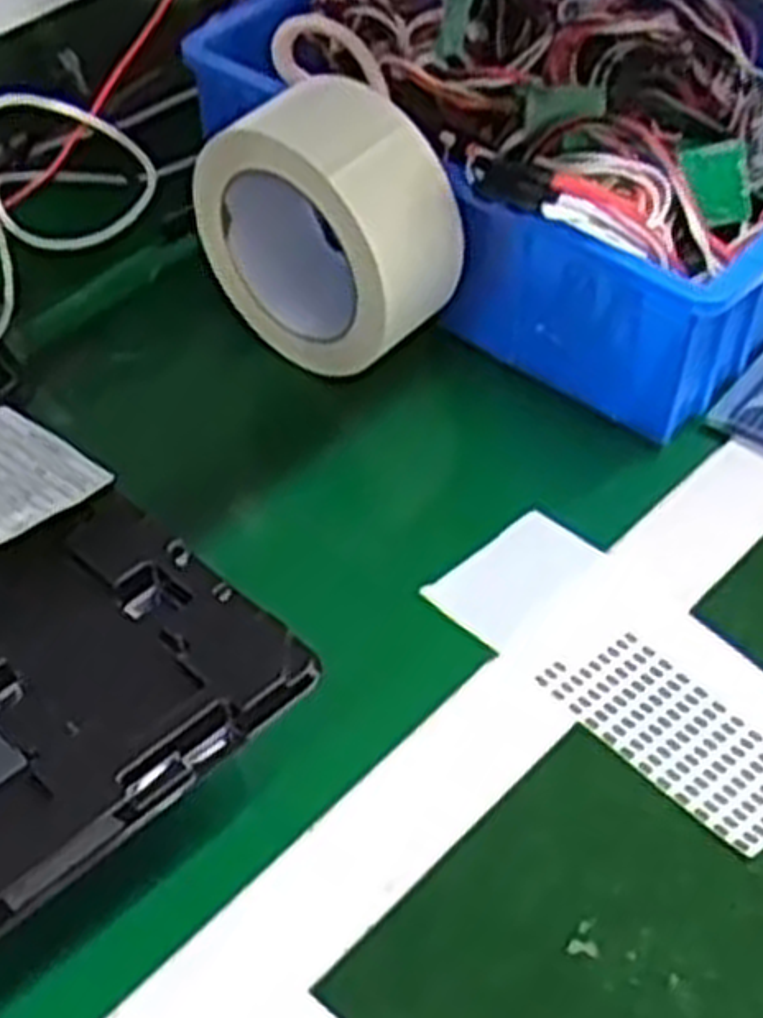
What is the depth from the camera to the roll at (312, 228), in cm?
56.6
